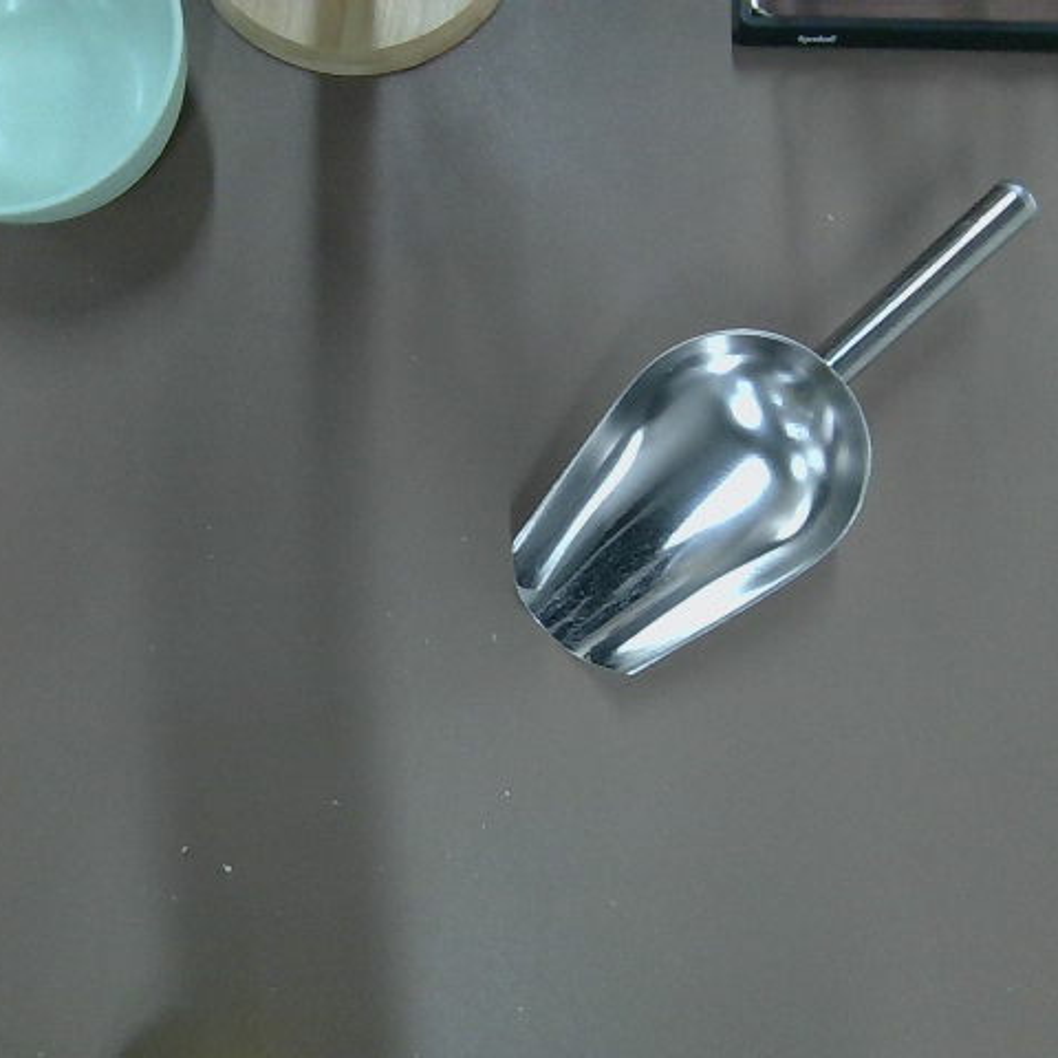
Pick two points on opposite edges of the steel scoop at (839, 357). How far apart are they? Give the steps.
Actual span ≈ 24.0 cm
Endpoints: (558, 639), (1013, 184)
Span in the image = √((1013 − 558)² + (639 − 184)²) = 643 px
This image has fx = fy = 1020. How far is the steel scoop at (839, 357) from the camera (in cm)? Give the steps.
Distance from the camera = focal length × actual span ÷ span in the image = 1020 × 24.0 ÷ 643 = 38.1 cm
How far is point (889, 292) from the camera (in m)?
0.383
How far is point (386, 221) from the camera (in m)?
0.429
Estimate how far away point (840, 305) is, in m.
0.427
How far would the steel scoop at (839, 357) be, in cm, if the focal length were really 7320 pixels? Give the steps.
Distance from the camera = focal length × actual span ÷ span in the image = 7320 × 24.0 ÷ 643 = 273.2 cm
